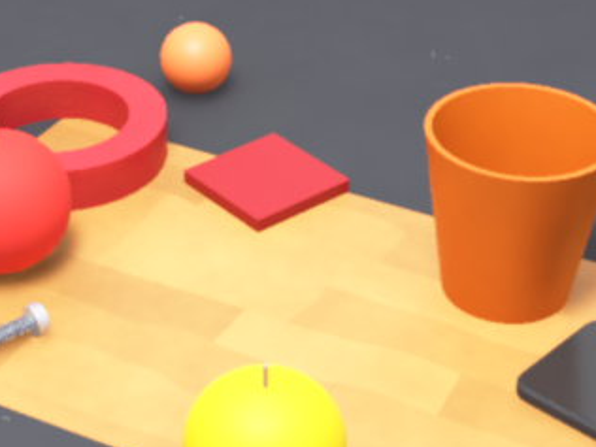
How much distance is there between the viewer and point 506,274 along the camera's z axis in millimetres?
730

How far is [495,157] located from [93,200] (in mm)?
204

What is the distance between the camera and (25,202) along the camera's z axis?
740mm

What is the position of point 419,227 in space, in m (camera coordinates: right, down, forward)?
(0.061, 0.002, 0.817)

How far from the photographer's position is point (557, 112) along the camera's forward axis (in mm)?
761

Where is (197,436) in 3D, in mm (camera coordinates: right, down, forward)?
(-38, 80, 615)

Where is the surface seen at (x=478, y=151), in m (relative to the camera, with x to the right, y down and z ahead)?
(0.085, -0.034, 0.773)

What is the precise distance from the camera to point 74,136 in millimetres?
885

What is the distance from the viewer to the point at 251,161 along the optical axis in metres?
0.852

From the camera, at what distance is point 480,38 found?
991 mm

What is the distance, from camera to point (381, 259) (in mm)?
793

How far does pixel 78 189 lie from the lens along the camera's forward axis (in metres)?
0.817

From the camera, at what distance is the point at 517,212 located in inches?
27.77
